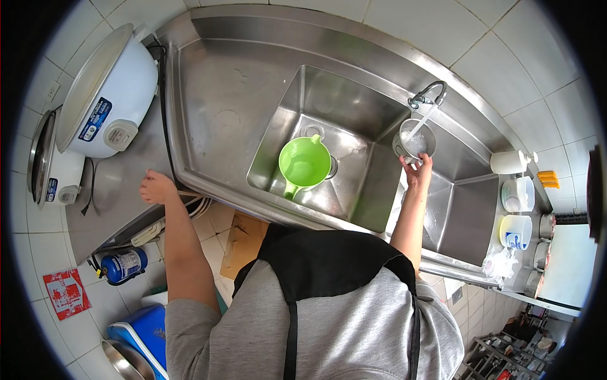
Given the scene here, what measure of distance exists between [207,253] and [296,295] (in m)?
1.314

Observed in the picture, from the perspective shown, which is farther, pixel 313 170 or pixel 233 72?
pixel 313 170

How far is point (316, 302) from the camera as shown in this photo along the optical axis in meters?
0.209

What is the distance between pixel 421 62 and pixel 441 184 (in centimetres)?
69.2

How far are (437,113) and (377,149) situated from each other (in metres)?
0.363

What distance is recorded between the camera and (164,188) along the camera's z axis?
0.384 m

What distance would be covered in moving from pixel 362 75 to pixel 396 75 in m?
0.122

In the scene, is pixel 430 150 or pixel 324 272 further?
pixel 430 150

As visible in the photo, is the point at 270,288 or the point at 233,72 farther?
the point at 233,72

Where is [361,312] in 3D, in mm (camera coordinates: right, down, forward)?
(64, 139, 192)

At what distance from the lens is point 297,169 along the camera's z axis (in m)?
0.826

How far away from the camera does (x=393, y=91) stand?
55.0cm

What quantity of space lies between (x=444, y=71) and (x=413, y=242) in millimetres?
528

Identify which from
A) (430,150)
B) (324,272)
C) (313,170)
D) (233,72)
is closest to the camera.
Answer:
(324,272)

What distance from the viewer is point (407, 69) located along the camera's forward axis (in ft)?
1.544

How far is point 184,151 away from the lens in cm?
48.0

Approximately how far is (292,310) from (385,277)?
131 millimetres

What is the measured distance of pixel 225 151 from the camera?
19.79 inches

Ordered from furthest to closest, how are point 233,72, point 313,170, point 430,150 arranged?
point 313,170 → point 233,72 → point 430,150

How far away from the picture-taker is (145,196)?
0.396 meters

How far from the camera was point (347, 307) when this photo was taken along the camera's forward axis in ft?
0.656

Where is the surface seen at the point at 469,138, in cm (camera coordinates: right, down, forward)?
(64.8, -22.3, 54.4)

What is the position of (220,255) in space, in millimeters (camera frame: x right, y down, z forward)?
(-633, 440, 1267)
